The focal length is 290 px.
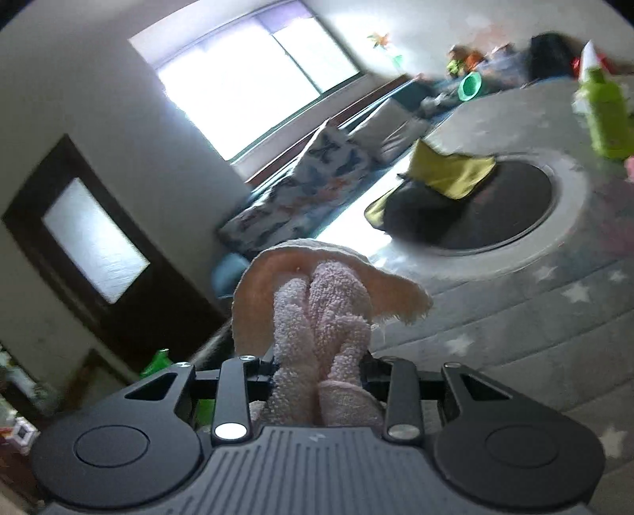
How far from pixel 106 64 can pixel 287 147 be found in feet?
5.985

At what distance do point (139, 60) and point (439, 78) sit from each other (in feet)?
8.494

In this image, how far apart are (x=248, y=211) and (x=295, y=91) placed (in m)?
1.745

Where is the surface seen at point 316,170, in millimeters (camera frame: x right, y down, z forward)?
(-3, -694, 1879)

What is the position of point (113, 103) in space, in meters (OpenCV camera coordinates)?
(-1.412, -1.188, 1.416)

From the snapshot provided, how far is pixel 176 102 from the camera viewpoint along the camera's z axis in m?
1.623

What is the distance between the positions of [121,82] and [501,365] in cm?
241.1

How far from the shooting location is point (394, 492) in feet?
0.130

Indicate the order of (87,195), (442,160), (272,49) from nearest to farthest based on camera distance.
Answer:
(442,160), (87,195), (272,49)

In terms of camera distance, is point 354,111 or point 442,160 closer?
point 442,160

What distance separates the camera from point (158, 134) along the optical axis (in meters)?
1.627

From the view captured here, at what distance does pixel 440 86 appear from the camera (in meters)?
2.115

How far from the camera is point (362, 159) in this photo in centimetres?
193.2

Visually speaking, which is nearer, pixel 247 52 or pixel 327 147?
pixel 327 147

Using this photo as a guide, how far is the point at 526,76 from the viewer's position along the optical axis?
131.3cm

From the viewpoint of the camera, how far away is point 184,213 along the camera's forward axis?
6.011ft

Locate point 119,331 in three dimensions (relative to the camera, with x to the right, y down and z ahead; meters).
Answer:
(-1.579, 0.449, 1.955)

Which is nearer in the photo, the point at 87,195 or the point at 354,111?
the point at 87,195

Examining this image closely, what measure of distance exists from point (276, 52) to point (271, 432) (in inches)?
134.87

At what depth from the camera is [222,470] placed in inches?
1.76

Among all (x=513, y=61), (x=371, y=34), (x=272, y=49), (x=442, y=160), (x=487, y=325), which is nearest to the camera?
(x=487, y=325)

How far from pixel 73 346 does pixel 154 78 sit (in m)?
2.036

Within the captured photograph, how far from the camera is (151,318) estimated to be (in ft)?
6.744
